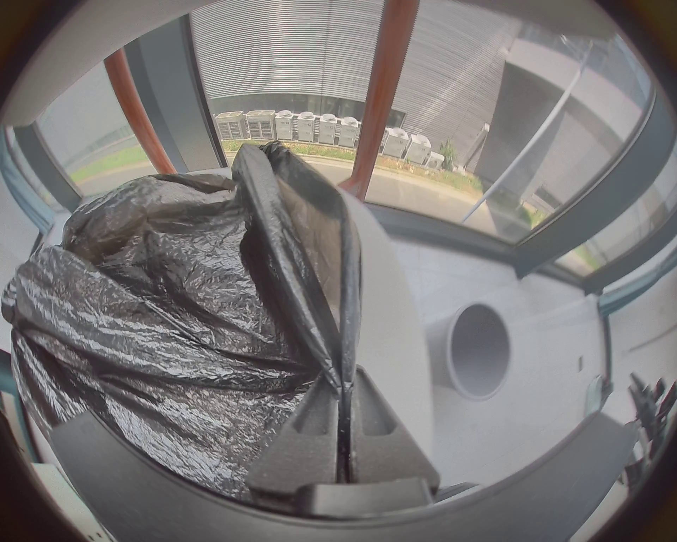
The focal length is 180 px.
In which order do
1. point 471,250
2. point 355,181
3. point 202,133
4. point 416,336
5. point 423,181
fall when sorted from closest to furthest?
point 416,336
point 355,181
point 202,133
point 423,181
point 471,250

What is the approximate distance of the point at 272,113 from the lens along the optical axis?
1.317 feet

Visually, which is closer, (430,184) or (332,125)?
(332,125)

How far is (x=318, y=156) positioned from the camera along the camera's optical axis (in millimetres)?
526

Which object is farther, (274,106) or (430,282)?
(430,282)

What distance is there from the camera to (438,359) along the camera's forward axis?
1.117 ft

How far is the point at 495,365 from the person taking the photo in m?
0.349

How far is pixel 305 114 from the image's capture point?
410mm

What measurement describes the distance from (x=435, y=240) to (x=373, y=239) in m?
0.671

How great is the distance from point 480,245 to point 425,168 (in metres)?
0.455

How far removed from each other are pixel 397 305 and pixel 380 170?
55.3 centimetres

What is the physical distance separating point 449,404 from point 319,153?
935 mm

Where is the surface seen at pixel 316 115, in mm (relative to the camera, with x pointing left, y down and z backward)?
(59, -433, -414)

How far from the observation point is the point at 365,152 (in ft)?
0.643

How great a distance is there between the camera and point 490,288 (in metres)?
0.682

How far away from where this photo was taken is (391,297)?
0.141 m

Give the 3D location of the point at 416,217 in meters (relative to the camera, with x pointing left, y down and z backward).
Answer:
(-0.317, -0.216, -0.691)

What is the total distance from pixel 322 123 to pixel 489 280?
91.2 centimetres

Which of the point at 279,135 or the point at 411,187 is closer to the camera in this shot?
the point at 279,135

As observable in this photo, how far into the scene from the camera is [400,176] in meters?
0.564

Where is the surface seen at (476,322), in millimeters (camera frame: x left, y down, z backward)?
(-381, 141, -420)

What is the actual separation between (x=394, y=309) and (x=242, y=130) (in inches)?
25.72

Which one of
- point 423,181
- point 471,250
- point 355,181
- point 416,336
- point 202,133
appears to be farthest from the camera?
point 471,250
